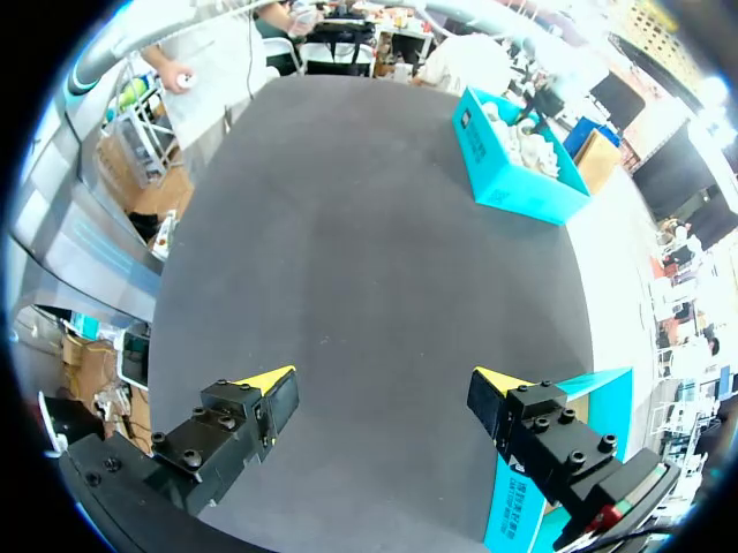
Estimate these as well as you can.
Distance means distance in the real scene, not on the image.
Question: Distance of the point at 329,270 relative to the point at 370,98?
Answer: about 59.3 centimeters

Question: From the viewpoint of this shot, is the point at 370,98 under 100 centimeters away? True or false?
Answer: true

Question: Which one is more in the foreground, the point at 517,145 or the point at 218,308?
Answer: the point at 218,308

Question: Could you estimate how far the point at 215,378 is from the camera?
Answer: about 29.5 centimeters

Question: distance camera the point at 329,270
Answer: about 38.9 centimeters

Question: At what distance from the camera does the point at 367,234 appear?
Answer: about 42.4 centimeters

